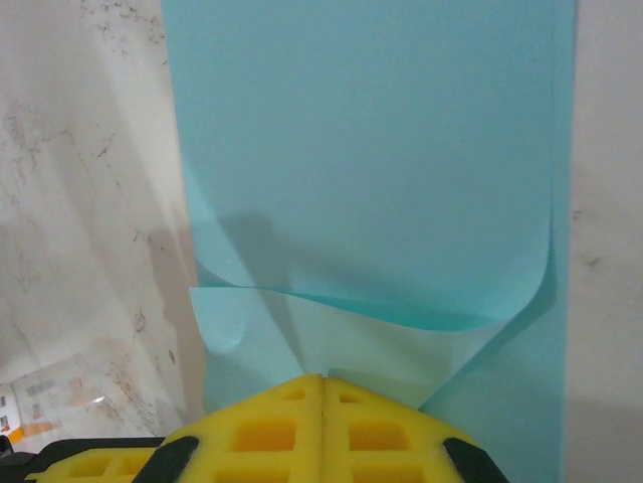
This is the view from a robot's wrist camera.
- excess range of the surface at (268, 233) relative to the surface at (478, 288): 33 mm
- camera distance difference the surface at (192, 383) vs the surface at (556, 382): 80 mm
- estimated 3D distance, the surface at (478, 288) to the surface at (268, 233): 52 mm
